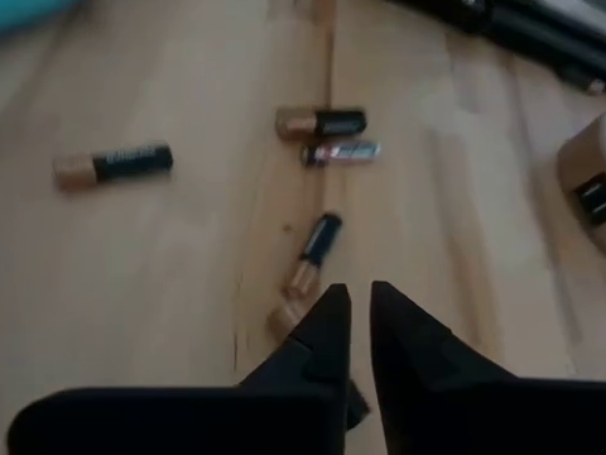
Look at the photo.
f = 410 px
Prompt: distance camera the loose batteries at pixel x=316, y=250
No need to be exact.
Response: 0.17 meters.

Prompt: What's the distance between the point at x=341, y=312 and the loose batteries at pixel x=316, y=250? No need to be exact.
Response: 0.09 meters.

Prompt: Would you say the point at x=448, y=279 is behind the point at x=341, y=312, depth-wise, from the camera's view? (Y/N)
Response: Y.

